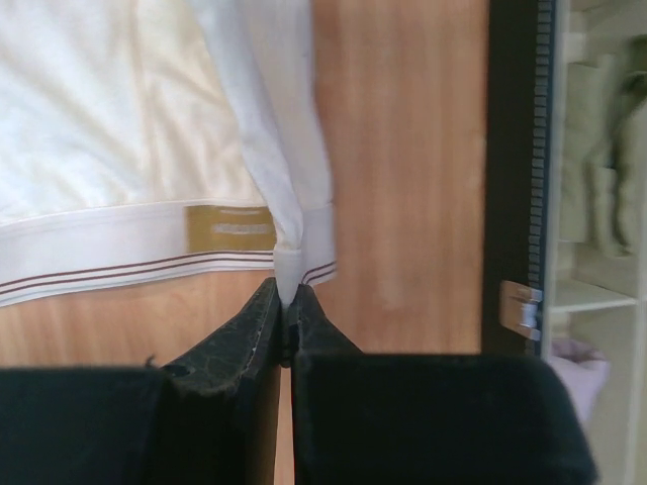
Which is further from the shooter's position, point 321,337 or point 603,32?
point 603,32

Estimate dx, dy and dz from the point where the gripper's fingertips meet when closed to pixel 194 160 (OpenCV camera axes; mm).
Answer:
(-51, -58, 62)

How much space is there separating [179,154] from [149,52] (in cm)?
4.9

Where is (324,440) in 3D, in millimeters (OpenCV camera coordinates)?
(0, 14, 30)

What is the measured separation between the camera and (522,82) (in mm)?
219

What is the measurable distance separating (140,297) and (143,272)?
1.3cm

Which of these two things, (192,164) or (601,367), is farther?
(601,367)

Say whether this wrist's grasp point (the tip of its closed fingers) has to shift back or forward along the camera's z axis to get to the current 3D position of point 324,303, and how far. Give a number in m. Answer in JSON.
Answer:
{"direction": "forward", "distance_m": 0.093}

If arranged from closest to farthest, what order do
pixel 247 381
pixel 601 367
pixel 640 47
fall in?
1. pixel 247 381
2. pixel 640 47
3. pixel 601 367

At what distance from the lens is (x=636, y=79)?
21.7 cm

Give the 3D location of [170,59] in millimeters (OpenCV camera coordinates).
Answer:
(-73, -87, 201)

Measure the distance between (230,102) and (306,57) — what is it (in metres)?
0.066

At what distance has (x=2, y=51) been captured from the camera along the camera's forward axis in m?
0.182

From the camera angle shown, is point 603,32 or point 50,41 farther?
point 603,32

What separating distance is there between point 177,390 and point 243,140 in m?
0.139

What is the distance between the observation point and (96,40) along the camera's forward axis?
19.1cm

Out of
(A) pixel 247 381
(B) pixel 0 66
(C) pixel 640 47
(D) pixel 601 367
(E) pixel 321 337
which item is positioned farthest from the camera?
(D) pixel 601 367

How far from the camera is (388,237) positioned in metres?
0.247

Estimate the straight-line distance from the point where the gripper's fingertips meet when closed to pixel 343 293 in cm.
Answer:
9.9

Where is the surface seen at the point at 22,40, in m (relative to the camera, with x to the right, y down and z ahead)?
(-0.133, -0.089, 0.183)

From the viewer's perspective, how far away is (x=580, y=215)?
0.220 meters

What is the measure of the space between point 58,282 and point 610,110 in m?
0.280

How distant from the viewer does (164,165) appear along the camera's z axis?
0.207 meters

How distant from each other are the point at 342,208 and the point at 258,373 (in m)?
0.167

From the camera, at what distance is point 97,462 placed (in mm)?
29

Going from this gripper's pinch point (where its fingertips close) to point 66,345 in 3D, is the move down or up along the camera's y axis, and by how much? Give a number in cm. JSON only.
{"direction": "down", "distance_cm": 3.4}

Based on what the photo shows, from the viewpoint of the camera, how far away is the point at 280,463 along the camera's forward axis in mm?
62
